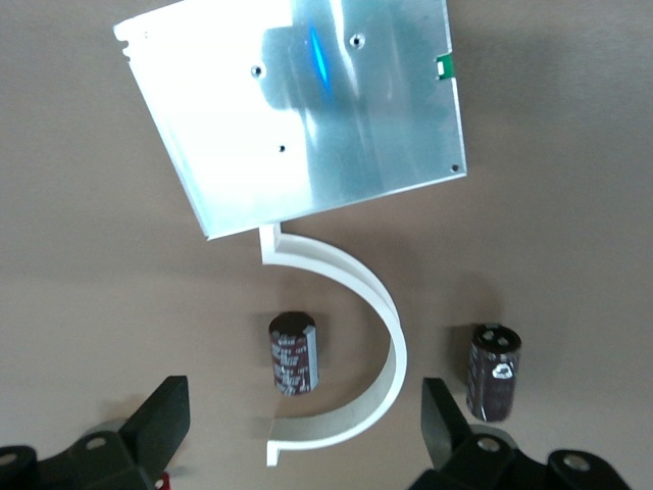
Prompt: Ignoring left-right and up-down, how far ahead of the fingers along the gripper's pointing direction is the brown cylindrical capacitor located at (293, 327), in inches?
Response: 3in.

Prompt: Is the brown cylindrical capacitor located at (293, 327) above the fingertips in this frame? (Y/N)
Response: Y.

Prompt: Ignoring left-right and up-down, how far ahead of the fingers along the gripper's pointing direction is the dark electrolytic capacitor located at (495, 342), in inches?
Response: 3in.

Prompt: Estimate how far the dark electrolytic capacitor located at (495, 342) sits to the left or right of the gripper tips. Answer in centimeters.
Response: Right by 12cm.

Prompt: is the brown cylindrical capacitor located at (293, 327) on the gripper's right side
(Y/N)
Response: N.

